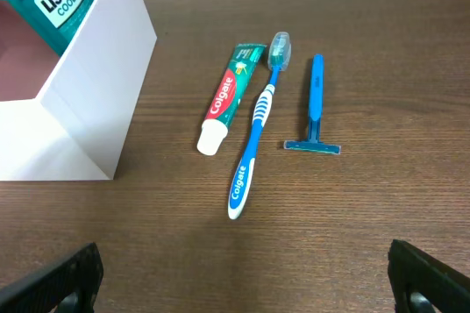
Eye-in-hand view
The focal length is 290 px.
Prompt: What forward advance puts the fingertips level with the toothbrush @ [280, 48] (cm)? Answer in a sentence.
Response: The gripper's remaining advance to be level with the toothbrush @ [280, 48] is 21.7 cm.

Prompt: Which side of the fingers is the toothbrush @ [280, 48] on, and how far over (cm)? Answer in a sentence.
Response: The left/right gap between the gripper fingers and the toothbrush @ [280, 48] measures 3.9 cm to the right.

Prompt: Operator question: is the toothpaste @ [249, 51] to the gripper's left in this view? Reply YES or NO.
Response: NO

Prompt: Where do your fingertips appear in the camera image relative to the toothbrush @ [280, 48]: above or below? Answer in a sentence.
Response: In the camera image, the fingertips are below the toothbrush @ [280, 48].

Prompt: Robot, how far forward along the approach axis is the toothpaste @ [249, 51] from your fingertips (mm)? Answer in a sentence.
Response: The approach depth from the fingertips to the toothpaste @ [249, 51] is about 234 mm.

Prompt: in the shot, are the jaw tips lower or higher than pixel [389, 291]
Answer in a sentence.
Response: In the shot, the jaw tips appear higher than pixel [389, 291].

